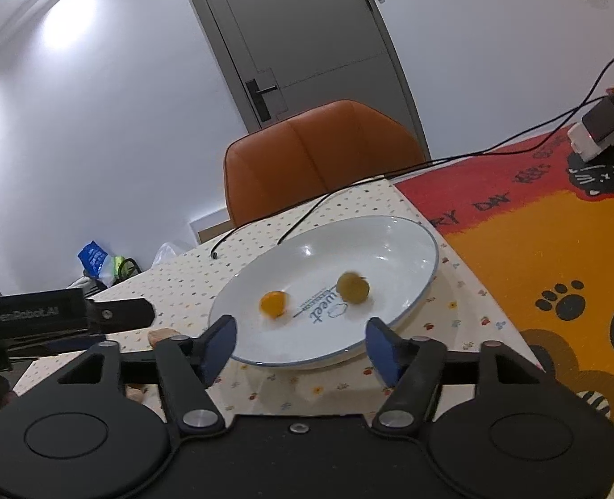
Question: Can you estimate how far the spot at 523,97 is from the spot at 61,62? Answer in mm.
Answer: Best guess: 2263 mm.

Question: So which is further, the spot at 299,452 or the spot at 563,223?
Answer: The spot at 563,223, I'd say.

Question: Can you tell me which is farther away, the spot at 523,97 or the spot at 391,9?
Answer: It's the spot at 391,9.

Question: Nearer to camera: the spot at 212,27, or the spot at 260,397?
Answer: the spot at 260,397

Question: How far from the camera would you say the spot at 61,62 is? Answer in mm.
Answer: Roughly 1346 mm.

